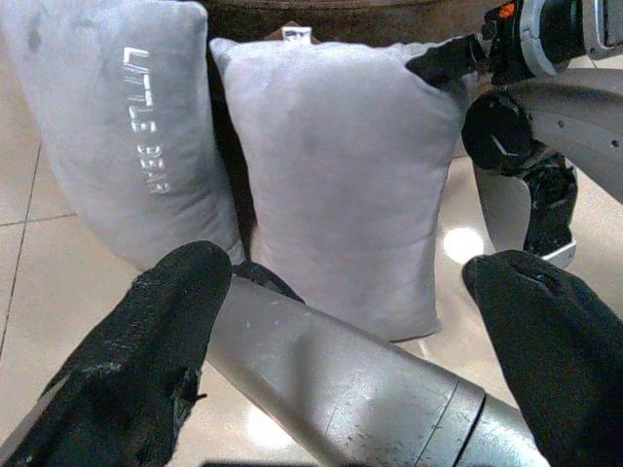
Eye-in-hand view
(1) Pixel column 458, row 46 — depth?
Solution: ~0.339 m
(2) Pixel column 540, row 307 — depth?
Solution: ~0.076 m
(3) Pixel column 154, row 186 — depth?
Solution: ~0.436 m
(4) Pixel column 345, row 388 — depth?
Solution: ~0.192 m
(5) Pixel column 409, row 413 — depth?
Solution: ~0.176 m
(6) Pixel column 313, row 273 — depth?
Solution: ~0.487 m
